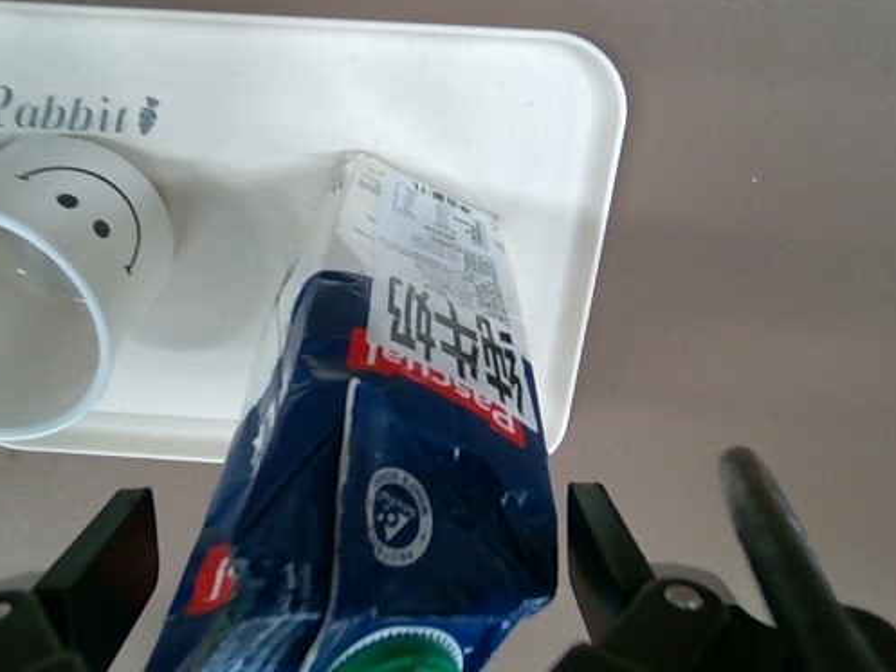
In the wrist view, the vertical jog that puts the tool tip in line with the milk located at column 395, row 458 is 1.8 cm up.
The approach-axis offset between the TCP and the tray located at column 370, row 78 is 13.0 cm.
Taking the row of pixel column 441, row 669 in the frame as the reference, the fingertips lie above it.
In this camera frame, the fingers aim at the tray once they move up.
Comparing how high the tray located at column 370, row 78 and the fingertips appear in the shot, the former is higher.
